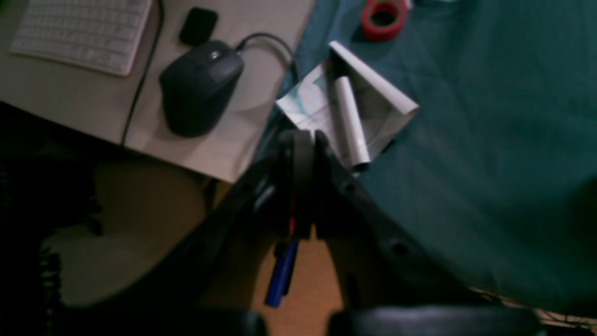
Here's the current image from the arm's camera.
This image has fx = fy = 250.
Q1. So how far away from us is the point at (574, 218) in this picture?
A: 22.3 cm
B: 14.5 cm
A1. A

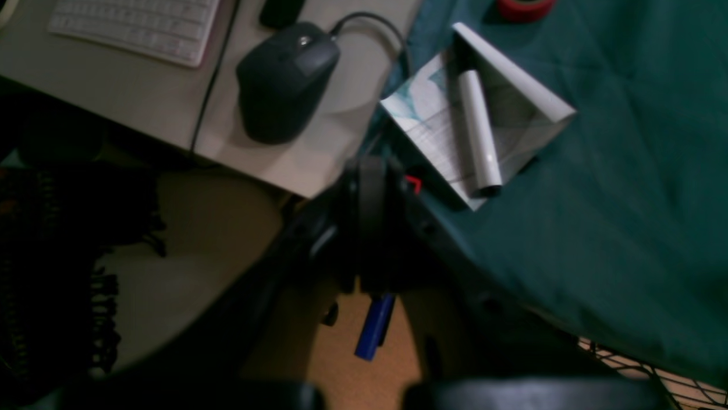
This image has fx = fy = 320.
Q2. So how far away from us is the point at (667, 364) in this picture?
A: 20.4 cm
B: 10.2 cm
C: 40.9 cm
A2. A

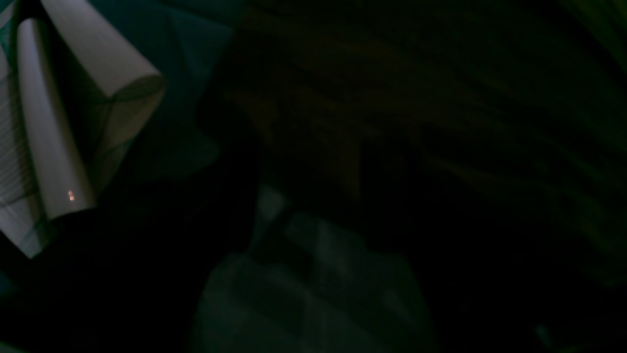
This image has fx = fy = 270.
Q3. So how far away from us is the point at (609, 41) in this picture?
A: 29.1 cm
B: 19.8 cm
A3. B

